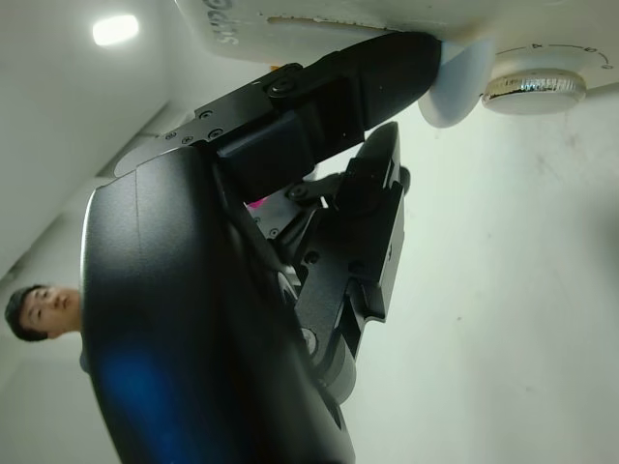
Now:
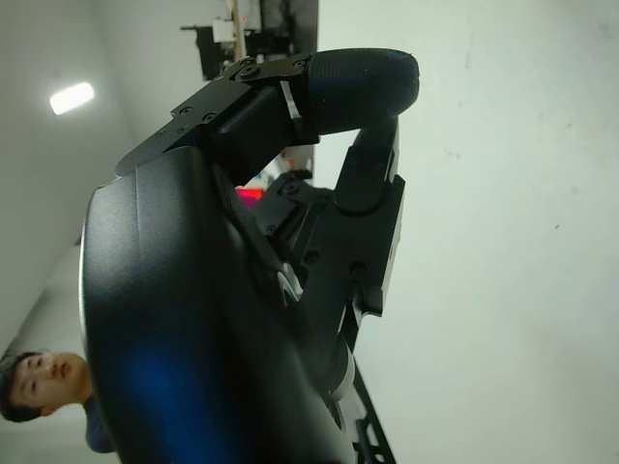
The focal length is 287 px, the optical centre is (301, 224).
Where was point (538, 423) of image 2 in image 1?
out of view
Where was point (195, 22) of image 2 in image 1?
out of view
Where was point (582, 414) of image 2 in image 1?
out of view
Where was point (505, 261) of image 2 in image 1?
[397, 348]
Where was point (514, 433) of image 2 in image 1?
out of view
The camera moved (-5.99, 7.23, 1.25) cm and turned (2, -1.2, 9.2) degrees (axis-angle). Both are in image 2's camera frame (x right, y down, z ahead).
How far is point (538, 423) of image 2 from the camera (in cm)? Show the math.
Match in image 1: out of view, so can't triangulate
Estimated depth ≈ 22.1 cm
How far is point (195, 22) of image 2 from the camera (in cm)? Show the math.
Match in image 1: out of view, so can't triangulate
Estimated depth ≈ 352.0 cm
